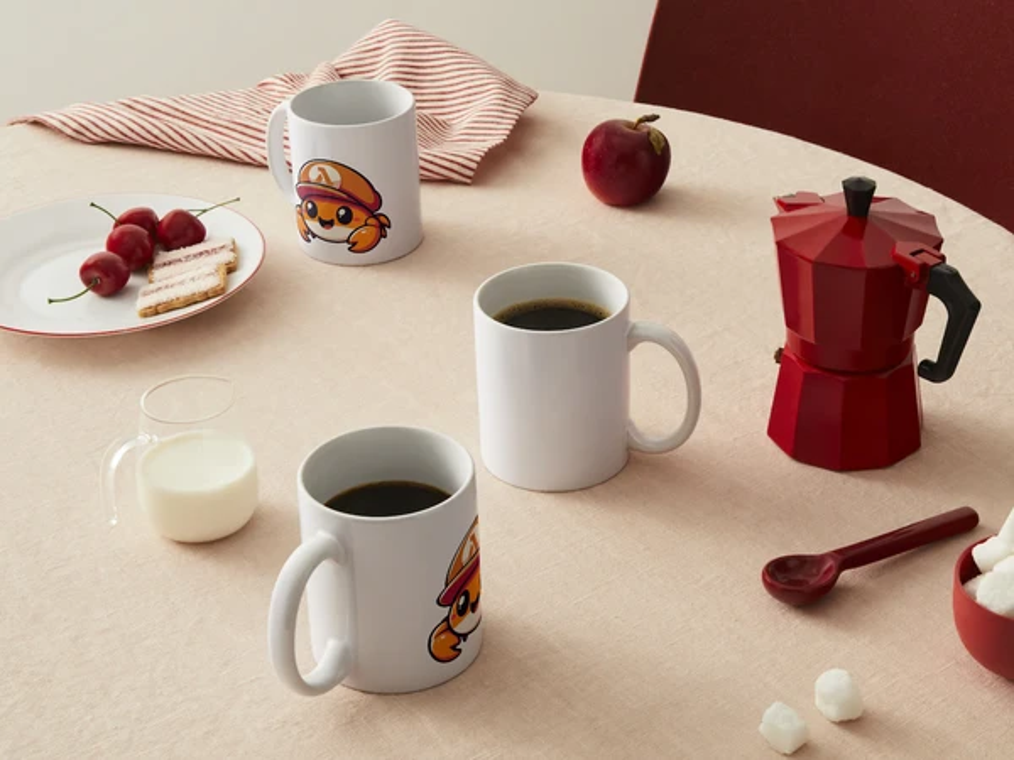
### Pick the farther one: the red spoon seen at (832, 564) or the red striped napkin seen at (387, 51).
The red striped napkin

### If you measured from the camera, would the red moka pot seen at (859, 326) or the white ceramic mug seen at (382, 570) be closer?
The white ceramic mug

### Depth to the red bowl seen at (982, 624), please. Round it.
93 centimeters

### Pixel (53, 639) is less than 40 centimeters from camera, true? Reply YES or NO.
NO

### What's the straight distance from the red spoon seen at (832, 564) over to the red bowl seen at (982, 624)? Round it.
9 centimeters

